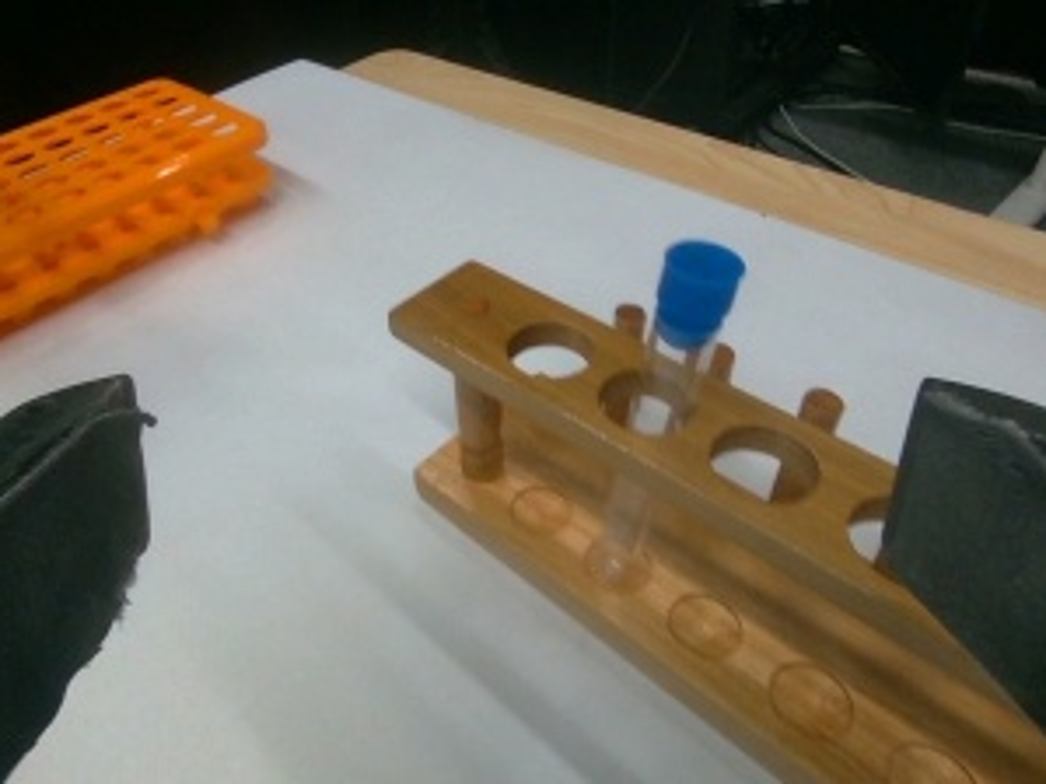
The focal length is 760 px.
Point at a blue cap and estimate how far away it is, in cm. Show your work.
Location: (701, 267)
Endpoints: (686, 346), (709, 244)
Apparent size = sqrt((709 - 686)^2 + (346 - 244)^2) = 105 px
Real size: about 2.2 cm
Depth = focal length * real size / apparent size = 760 * 2.2 / 105 = 15.9 cm
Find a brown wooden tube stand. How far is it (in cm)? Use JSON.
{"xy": [764, 621], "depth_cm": 21.1}
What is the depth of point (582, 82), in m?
1.610
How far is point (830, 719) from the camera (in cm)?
18.9
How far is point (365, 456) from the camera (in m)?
0.291
